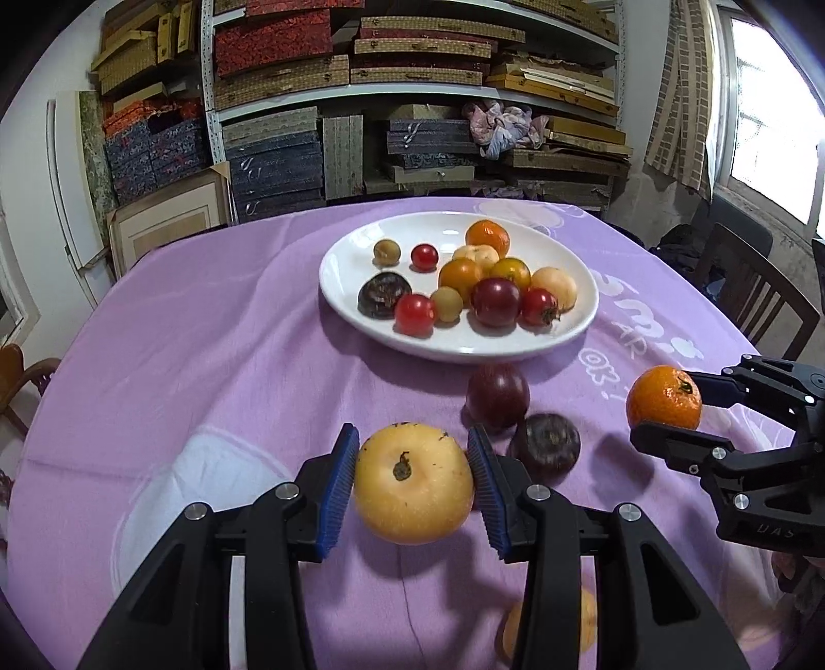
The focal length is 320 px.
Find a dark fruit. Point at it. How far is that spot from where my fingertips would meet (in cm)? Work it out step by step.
Where the fingertips would meet: pixel (413, 434), depth: about 13.1 cm
Dark fruit: pixel (496, 401), depth: about 16.9 cm
Forward = object depth - fingertip depth = 16.9 - 13.1 = 3.8 cm
Right of the fingertips: about 4.6 cm
Down from the fingertips: about -0.7 cm
Straight-line distance = sqrt(forward^2 + right^2 + down^2) = sqrt(3.8^2 + 4.6^2 + (-0.7)^2) = 6.0 cm
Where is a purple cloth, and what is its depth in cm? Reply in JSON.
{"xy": [221, 333], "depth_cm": 26.0}
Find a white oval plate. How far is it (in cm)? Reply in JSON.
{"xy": [348, 266], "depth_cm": 30.1}
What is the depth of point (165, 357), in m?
0.239
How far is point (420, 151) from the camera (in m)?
1.119
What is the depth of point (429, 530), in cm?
9.3
